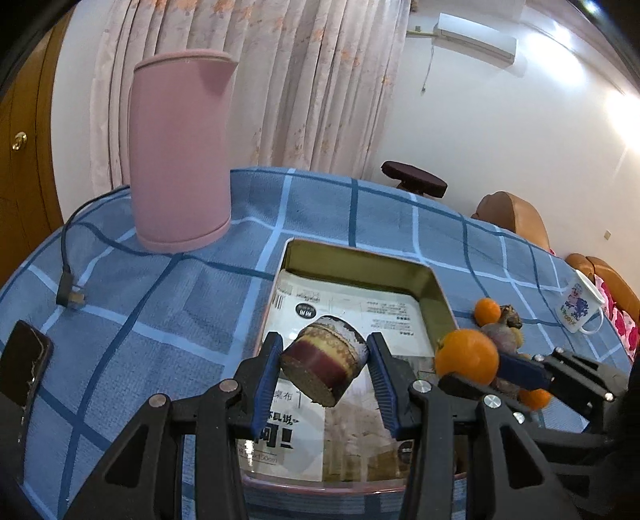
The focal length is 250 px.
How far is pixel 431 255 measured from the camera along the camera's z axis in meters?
0.35

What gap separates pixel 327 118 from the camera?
1.41m

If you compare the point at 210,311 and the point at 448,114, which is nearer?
the point at 210,311

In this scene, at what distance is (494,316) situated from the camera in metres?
0.24

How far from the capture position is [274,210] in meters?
0.35

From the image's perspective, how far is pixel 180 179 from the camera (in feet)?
0.69

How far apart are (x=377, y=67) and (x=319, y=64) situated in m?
0.87

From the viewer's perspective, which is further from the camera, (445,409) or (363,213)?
(363,213)

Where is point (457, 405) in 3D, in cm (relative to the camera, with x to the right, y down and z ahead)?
(4.7, 4.5, 6.7)

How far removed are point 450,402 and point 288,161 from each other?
141.5cm

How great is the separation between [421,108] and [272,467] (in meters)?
2.75

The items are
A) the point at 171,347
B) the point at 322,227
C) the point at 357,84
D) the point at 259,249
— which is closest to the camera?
the point at 171,347

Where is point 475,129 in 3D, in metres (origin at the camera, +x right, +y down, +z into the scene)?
(1.500, -1.436, 1.761)

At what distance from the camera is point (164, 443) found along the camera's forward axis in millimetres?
47

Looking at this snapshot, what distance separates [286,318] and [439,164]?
2.58 m

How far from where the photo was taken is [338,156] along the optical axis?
1.81 meters

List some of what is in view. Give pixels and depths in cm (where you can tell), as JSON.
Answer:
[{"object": "blue checked tablecloth", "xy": [160, 312], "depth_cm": 18.0}, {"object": "rectangular metal tray", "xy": [360, 260], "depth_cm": 24.3}, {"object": "round patterned tin", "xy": [324, 364], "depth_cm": 9.4}, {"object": "phone", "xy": [24, 368]}, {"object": "white mug", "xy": [580, 306]}, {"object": "pink kettle", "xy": [180, 152], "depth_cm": 19.2}]

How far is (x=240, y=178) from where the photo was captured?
348mm
